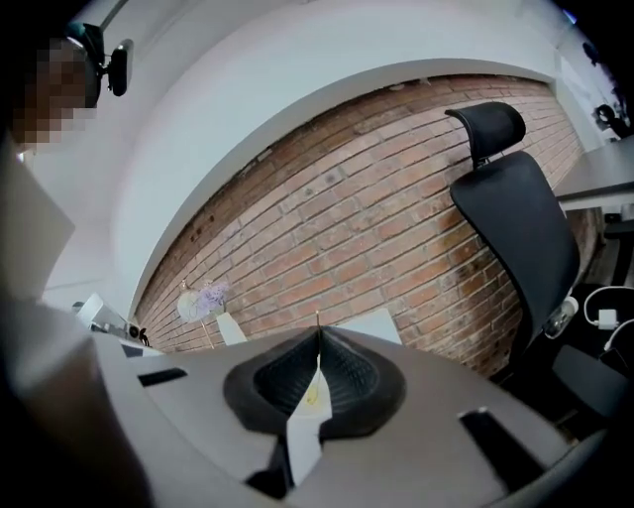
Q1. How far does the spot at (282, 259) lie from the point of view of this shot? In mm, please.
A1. 534

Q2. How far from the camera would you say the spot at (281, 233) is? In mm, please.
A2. 529

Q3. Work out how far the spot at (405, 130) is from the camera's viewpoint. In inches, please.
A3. 15.6

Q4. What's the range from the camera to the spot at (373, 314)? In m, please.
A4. 0.446

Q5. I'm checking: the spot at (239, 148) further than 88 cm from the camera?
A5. No

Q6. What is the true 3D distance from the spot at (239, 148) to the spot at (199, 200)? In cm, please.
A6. 30.3

